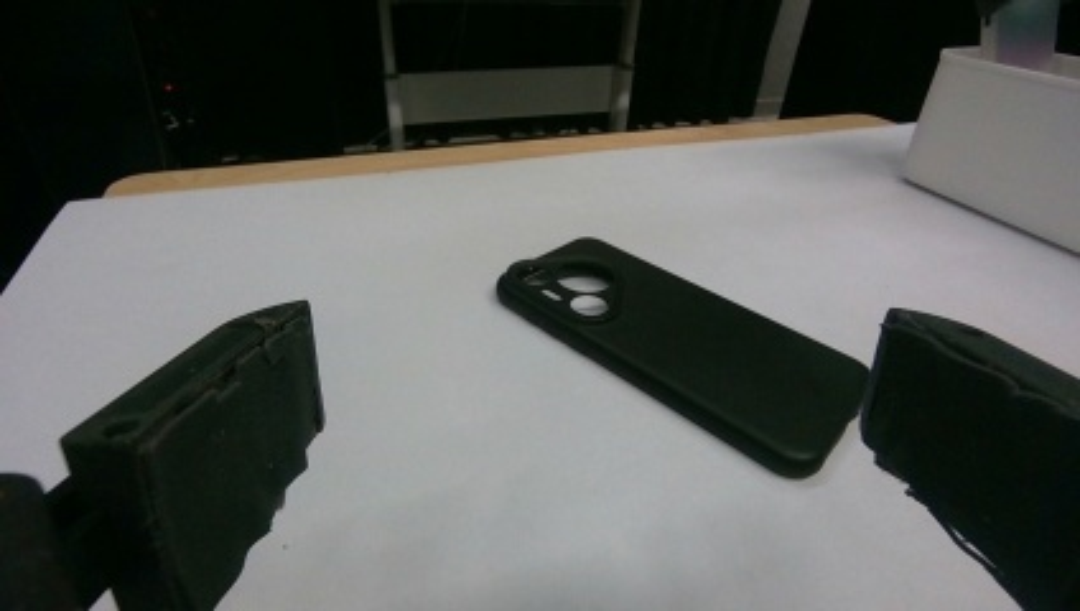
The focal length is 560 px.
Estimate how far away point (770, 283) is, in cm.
30.3
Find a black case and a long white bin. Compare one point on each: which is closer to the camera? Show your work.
Black case: at (689, 350), depth ≈ 23.7 cm
Long white bin: at (1004, 141), depth ≈ 36.6 cm
Comparison: 23.7 < 36.6
Closer to the camera: black case
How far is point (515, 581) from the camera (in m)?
0.16
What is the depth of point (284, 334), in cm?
7.9
